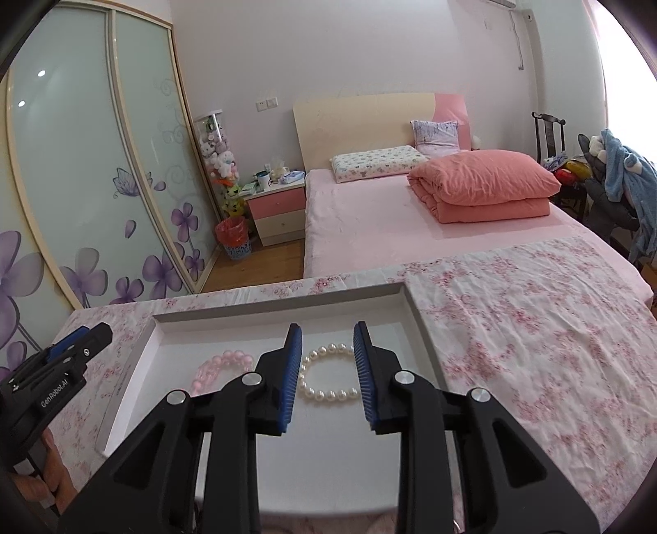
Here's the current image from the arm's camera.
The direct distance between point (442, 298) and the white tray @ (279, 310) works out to 18.5 cm.
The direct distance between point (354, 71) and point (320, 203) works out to 125.5 cm.
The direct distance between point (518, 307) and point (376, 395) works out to 25.9 cm.
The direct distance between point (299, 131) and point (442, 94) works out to 128.0 cm.
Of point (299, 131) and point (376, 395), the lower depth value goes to point (376, 395).
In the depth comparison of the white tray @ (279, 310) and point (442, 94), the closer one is the white tray @ (279, 310).
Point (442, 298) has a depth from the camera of 27.0 cm.
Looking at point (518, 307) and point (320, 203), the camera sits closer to point (518, 307).
